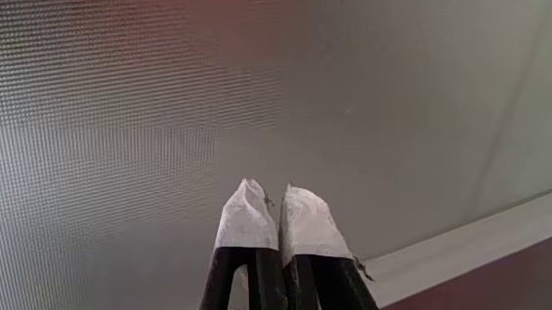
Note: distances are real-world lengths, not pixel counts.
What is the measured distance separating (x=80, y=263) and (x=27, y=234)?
1.7cm

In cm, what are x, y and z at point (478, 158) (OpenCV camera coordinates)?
(7.4, 0.2, 24.0)

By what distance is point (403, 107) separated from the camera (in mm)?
213

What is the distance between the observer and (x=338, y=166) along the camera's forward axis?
0.691 ft

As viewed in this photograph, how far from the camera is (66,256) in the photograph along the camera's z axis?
0.164 m

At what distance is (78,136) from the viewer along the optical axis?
17.3 cm

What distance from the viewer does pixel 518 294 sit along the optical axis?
490 mm

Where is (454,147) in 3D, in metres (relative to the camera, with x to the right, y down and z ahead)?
(0.063, -0.002, 0.230)

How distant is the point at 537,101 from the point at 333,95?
0.087 m

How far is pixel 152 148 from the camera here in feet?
0.589

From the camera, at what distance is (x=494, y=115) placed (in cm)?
23.5

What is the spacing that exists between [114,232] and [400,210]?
0.353 ft

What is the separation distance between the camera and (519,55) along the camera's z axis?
23.9cm

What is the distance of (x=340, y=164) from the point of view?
211 millimetres

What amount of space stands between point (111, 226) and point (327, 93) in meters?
0.083

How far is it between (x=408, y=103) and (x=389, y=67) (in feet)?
0.045

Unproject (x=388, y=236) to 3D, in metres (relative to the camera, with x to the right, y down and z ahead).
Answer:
(0.041, 0.031, 0.235)
